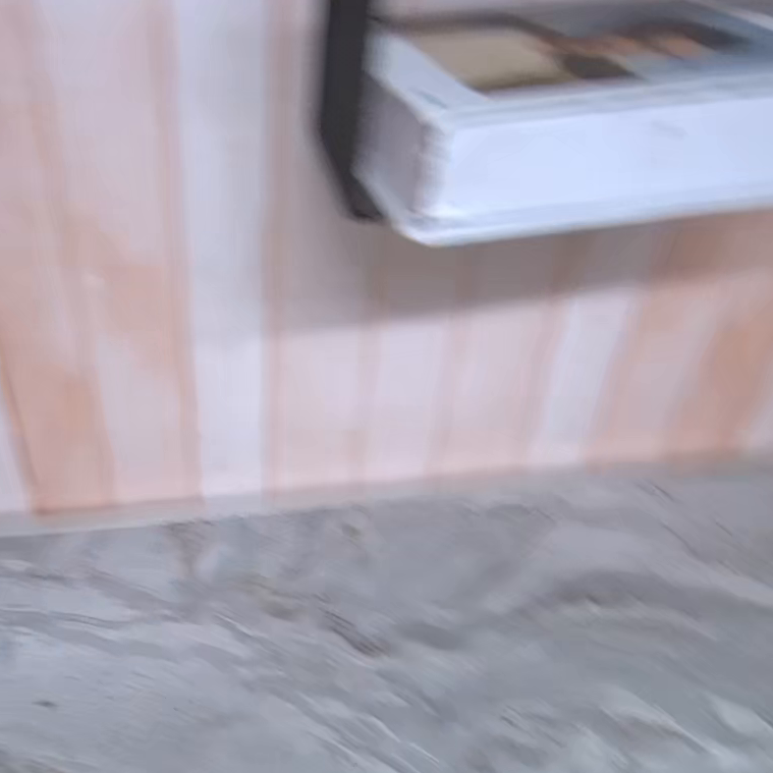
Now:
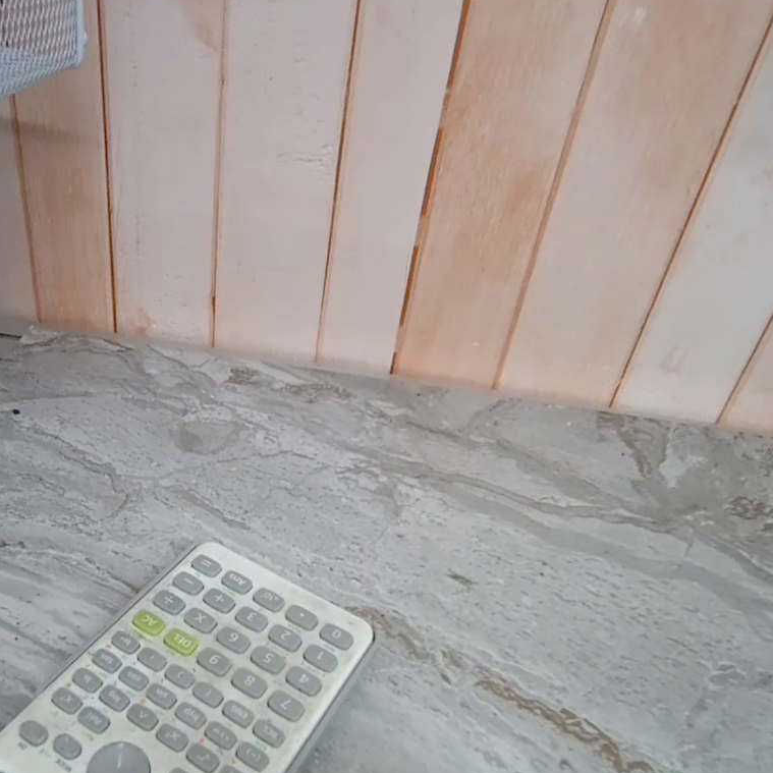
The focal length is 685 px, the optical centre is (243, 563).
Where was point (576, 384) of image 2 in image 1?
[170, 491]
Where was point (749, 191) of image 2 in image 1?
[217, 362]
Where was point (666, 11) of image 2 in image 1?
[112, 276]
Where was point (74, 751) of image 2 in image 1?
out of view
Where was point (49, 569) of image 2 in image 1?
out of view
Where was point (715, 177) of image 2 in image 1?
[192, 358]
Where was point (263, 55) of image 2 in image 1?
out of view
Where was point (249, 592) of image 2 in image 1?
out of view
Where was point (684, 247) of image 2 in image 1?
[194, 399]
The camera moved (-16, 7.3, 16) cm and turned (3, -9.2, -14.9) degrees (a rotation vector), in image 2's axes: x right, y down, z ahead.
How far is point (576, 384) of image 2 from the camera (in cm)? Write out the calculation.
Same point in image 1: (170, 491)
Lens distortion: small, but non-square pixels can throw off triangulation
Depth by eye: about 41.1 cm
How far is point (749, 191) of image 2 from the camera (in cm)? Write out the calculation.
Same point in image 1: (217, 362)
Lens distortion: small, but non-square pixels can throw off triangulation
Depth by eye: about 34.3 cm
